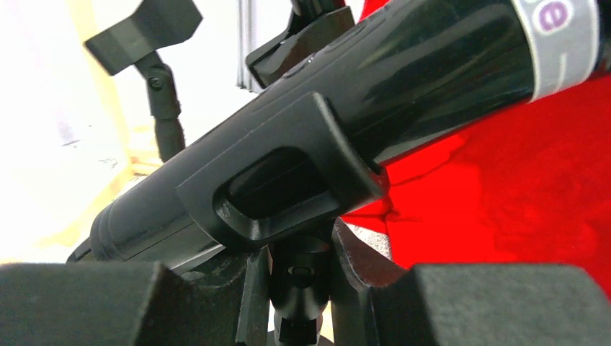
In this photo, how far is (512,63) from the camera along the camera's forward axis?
6.2 centimetres

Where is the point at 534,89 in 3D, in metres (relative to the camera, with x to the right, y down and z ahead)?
(0.048, -0.019, 0.065)

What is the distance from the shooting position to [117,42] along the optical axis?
0.696ft

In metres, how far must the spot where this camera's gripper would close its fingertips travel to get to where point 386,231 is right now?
0.26

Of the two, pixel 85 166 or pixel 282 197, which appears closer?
pixel 282 197

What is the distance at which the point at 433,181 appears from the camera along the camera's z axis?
392 mm

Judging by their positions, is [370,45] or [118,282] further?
[370,45]

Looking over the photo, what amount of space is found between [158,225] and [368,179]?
6.3cm

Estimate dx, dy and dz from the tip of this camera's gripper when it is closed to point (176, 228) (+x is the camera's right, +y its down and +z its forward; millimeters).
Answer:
(-36, -4, -59)

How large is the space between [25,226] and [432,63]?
1.471 ft

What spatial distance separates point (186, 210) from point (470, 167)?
389 millimetres

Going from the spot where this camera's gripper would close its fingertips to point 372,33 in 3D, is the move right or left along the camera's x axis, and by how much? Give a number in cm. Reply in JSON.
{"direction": "right", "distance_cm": 1.7}

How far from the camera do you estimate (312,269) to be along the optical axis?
103 millimetres

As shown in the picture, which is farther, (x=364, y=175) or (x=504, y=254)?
(x=504, y=254)

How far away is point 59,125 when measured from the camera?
0.48 meters

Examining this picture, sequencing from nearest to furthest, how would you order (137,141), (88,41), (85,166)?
(88,41), (85,166), (137,141)

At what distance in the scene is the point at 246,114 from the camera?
0.08 metres

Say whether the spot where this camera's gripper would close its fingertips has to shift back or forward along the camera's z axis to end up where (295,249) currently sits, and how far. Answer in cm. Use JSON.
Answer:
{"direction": "back", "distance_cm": 4.6}

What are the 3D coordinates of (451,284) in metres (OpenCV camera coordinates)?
(0.016, 0.012, 0.034)

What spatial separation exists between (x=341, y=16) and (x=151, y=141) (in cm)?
40.4

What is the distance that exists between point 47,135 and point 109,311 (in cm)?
58.5

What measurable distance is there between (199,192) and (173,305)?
0.04m

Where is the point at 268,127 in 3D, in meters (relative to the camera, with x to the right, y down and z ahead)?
(-0.009, -0.012, 0.074)

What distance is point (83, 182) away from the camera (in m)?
0.41

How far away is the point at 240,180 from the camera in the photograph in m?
0.08

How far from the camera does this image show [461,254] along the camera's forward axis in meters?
0.35

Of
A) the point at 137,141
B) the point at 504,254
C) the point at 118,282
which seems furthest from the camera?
the point at 137,141
